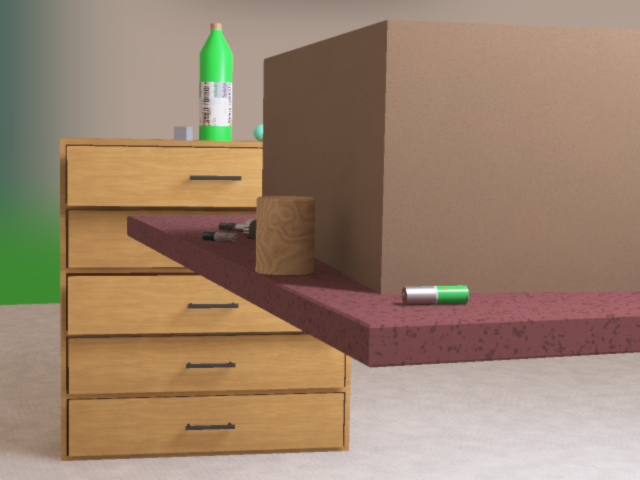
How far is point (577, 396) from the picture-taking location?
3.809m

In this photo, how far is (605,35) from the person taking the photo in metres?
0.952

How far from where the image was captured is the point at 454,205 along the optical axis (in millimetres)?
939

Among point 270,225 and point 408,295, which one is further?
point 270,225

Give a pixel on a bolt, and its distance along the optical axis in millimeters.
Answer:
(246,228), 1350 millimeters

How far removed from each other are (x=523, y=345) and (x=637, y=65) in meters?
0.284

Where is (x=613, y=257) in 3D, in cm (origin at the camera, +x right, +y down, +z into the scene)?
(24.9, 1.5, 97.4)

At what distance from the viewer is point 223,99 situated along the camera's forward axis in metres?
3.058

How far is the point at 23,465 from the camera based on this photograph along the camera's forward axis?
2.933m

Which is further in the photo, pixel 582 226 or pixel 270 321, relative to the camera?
pixel 270 321

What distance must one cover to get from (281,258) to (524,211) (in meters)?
0.221

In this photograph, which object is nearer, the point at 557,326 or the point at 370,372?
the point at 557,326

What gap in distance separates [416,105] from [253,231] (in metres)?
0.468

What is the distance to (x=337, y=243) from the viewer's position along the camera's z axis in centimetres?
108.4

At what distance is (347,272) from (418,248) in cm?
12.5

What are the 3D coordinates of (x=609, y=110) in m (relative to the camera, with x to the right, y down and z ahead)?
(0.242, -0.108, 0.959)

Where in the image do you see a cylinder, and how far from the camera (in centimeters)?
(285,235), 102.5 centimeters

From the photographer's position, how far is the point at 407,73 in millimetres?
919

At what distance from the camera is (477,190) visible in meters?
0.942
